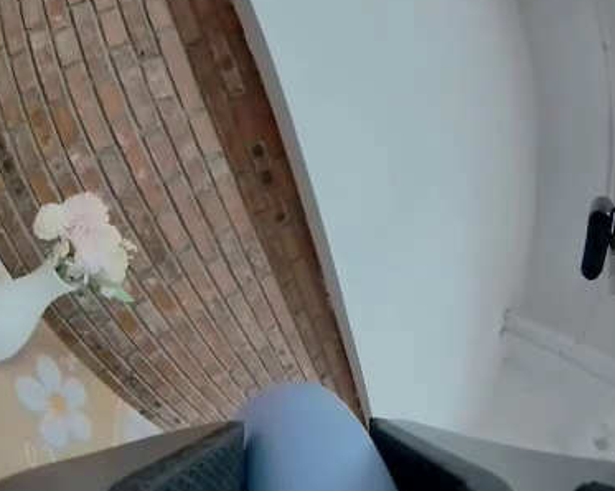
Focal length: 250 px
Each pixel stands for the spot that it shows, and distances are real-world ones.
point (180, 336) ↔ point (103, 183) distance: 51.0 cm
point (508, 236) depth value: 143.5 cm
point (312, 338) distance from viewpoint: 99.8 cm
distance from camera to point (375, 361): 98.8 cm
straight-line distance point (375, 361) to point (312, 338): 30.2 cm
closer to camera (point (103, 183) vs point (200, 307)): point (103, 183)
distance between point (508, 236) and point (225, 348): 182.0 cm
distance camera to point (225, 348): 80.5 cm
